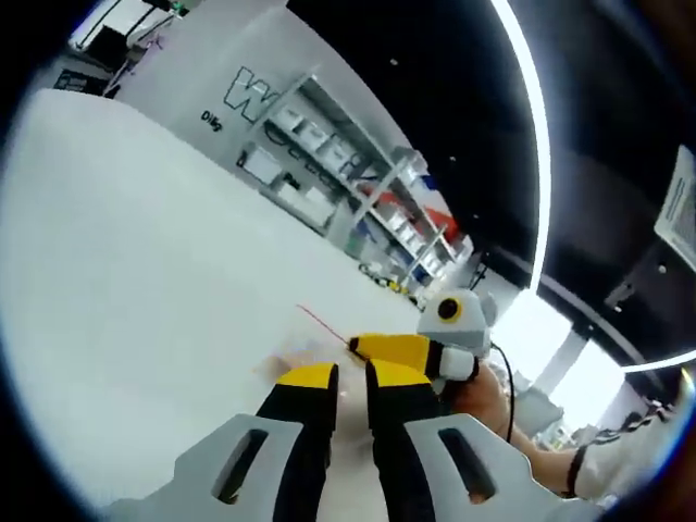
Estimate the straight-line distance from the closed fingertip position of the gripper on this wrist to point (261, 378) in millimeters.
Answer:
80

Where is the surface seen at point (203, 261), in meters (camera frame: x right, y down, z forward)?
(-0.166, -0.001, 0.220)

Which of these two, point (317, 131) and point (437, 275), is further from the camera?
point (437, 275)

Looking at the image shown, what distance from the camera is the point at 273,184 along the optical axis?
2591 millimetres

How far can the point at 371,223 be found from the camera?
12.195ft

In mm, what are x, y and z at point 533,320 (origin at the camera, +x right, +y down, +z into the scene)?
(4187, 1345, 4005)

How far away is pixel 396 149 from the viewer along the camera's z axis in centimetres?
324.8

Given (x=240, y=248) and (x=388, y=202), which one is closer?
(x=240, y=248)

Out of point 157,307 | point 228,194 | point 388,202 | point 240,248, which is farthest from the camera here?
point 388,202

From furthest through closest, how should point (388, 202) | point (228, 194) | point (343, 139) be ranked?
point (388, 202), point (343, 139), point (228, 194)

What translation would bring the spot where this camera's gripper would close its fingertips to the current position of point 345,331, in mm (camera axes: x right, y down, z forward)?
(-9, 59, 232)

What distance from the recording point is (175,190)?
29.9 centimetres

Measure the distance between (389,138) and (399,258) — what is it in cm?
214.3

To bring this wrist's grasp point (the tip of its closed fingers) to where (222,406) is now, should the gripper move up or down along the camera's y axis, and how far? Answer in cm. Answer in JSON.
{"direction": "down", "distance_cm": 3.6}

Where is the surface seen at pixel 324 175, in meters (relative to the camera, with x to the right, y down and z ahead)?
(-0.393, -1.216, 3.078)

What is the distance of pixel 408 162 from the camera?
2985mm

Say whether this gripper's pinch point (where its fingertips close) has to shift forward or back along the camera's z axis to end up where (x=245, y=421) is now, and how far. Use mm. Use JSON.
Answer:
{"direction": "back", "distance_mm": 71}

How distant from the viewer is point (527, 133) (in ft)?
6.028

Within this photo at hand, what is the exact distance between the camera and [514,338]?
409.7 cm

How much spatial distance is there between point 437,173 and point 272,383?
455.8 centimetres

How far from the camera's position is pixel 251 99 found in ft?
6.863

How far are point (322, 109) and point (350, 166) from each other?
1.078m

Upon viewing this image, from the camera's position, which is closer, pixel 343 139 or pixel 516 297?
pixel 343 139

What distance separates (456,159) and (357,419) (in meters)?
4.044

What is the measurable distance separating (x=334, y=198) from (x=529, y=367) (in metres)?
5.179

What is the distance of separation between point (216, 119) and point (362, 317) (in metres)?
2.859

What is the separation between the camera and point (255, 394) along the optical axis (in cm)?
13.0
